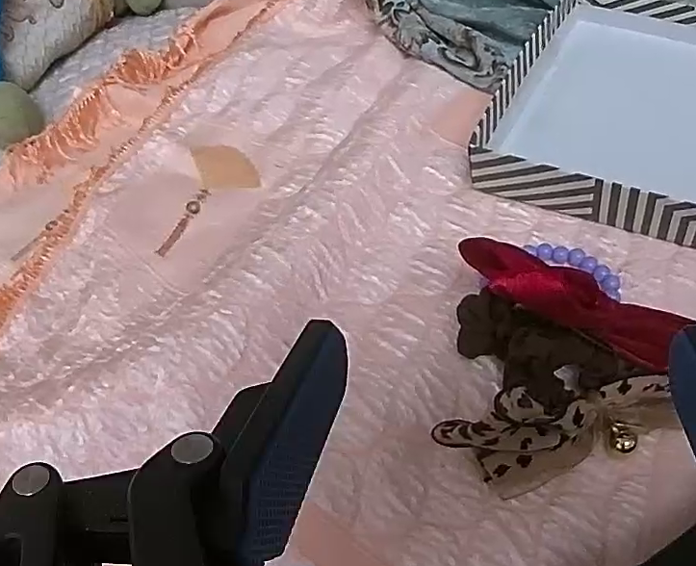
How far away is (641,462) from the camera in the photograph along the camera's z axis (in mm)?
224

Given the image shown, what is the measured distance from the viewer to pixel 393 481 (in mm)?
241

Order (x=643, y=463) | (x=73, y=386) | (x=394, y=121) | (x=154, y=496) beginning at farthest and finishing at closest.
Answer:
(x=394, y=121)
(x=73, y=386)
(x=643, y=463)
(x=154, y=496)

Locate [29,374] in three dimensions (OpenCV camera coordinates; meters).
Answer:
(-0.191, 0.059, 0.313)

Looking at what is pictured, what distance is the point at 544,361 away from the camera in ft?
0.81

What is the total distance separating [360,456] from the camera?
0.25 metres

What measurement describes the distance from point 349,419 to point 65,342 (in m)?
0.18

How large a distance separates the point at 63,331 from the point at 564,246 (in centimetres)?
29.9

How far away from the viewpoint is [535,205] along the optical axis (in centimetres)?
33.3

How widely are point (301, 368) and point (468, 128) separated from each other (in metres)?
0.33

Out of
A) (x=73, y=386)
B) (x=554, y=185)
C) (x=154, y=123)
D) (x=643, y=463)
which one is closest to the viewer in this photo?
(x=643, y=463)

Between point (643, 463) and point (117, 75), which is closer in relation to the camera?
point (643, 463)

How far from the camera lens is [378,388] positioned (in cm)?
27.1

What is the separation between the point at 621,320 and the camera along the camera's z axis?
22.8 cm

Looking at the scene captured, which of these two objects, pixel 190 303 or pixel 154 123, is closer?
pixel 190 303

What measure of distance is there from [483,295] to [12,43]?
1.952ft

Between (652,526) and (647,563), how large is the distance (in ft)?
0.13

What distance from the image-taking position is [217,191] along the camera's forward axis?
39.7 cm

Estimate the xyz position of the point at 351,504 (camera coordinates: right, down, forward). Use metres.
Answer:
(-0.002, 0.093, 0.238)

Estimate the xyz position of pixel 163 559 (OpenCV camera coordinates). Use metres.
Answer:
(-0.024, 0.033, 0.064)

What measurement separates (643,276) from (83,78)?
588 millimetres

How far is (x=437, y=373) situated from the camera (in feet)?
0.90

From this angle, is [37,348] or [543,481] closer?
[543,481]
